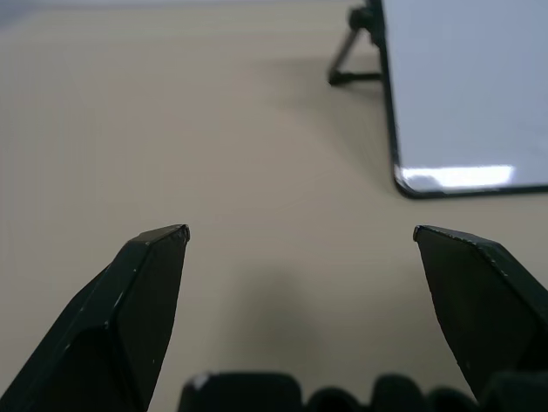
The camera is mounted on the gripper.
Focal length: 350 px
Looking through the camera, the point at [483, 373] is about 7.0 cm away.
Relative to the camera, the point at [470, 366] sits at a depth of 7.4 cm.
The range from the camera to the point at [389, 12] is 20.5 cm.
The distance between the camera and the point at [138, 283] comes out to 6.6 cm.
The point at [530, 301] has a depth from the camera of 6.1 cm.
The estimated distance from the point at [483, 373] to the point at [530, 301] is 2.0 cm.
